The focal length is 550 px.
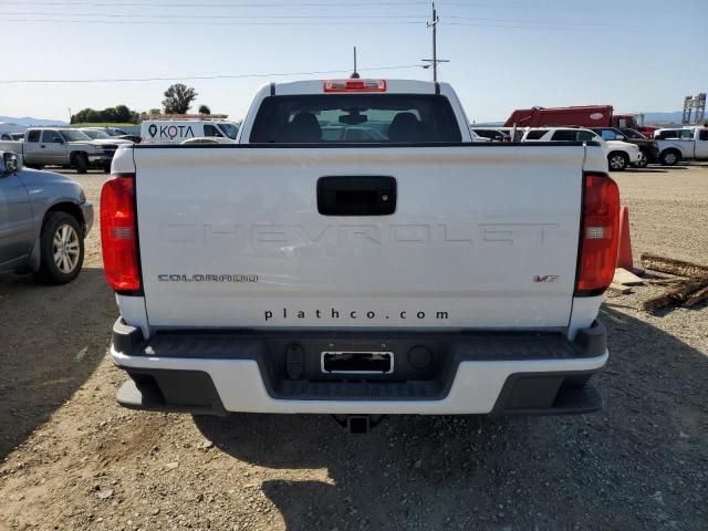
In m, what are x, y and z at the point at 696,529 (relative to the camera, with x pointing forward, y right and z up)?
(2.45, 1.51, -1.17)

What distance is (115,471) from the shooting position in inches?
113

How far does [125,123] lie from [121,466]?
277ft

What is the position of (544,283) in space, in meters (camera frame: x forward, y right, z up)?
(2.32, 0.80, -0.08)

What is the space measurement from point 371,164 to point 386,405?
0.99 meters

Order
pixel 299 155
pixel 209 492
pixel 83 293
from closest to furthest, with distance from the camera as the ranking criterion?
pixel 299 155 → pixel 209 492 → pixel 83 293

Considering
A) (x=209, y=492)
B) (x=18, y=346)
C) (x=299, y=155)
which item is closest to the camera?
(x=299, y=155)

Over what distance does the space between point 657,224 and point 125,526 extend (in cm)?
1032

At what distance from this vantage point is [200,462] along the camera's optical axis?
2955 millimetres

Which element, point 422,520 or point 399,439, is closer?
point 422,520

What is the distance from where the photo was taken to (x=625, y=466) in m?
2.91

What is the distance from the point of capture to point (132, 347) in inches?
93.0

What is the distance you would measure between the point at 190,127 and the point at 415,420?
18.4 metres

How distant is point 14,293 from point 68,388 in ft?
8.79

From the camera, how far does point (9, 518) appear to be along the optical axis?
2541 millimetres

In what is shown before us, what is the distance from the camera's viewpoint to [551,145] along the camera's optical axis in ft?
7.42

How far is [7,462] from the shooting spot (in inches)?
116

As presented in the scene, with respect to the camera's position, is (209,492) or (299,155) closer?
(299,155)

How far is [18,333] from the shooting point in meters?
4.74

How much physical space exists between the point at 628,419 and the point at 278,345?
230cm

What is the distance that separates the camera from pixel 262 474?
9.36ft

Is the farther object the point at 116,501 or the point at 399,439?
the point at 399,439

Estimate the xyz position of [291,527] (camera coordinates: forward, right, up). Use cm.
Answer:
(247, -28, -117)
